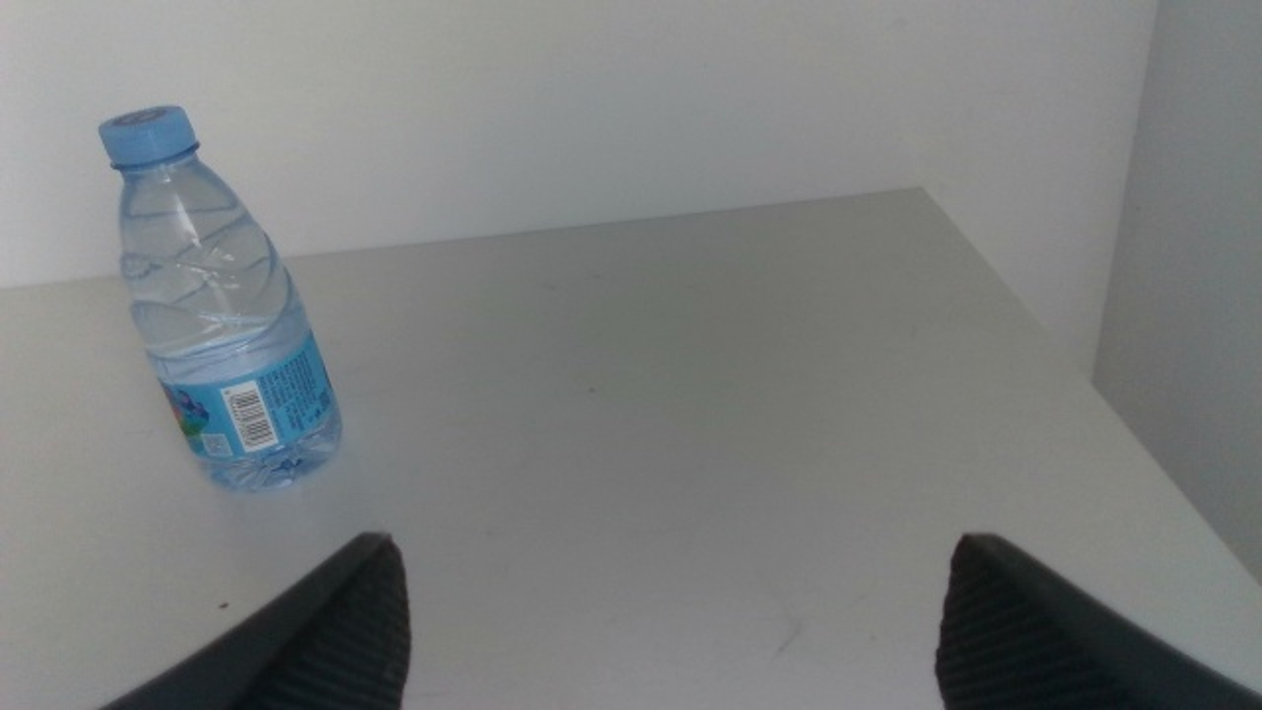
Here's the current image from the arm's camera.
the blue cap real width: 1.2 inches.
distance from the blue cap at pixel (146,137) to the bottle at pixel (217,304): 2.6 inches.
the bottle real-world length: 6.5 inches.
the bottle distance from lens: 14.1 inches.
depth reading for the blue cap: 13.1 inches.
